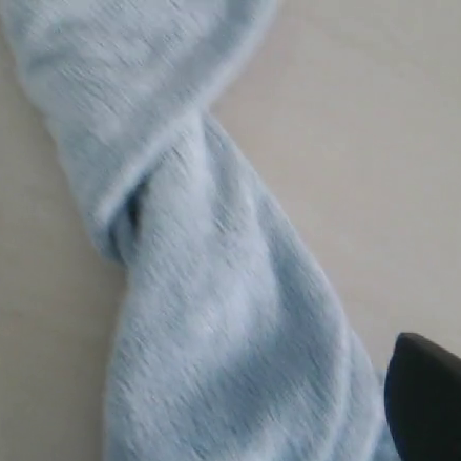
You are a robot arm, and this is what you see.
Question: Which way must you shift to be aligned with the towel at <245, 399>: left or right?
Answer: Aligning the TCP with the towel at <245, 399> requires a shift to the right.

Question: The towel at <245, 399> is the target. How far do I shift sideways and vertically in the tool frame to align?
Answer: To center the towel at <245, 399> on the tool axis, the gripper moves 0.030 m right and 0.095 m down.

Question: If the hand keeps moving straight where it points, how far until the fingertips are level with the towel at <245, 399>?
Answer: The remaining forward travel before the fingers are even with the towel at <245, 399> is 0.107 m.

